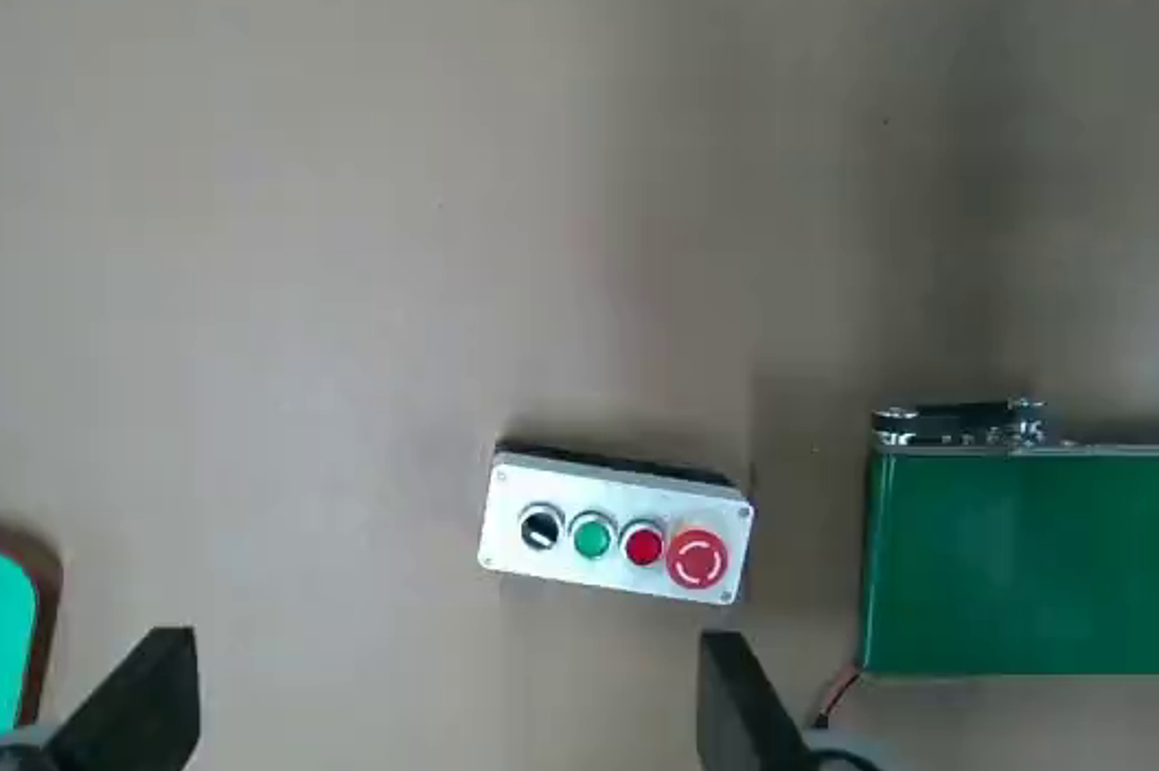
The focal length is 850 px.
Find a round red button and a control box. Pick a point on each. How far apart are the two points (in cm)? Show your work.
Round red button: at (697, 559), depth ≈ 52.8 cm
Control box: at (658, 531), depth ≈ 53.9 cm
Difference in the image plane ≈ 2.7 cm
Depth difference = 53.9 - 52.8 = 1.1 cm
Total distance = √(difference in the image plane² + depth difference²) = √(2.7² + 1.1²) = 2.9 cm
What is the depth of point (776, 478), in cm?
60.9
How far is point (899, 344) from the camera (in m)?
0.592
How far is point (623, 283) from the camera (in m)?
0.588
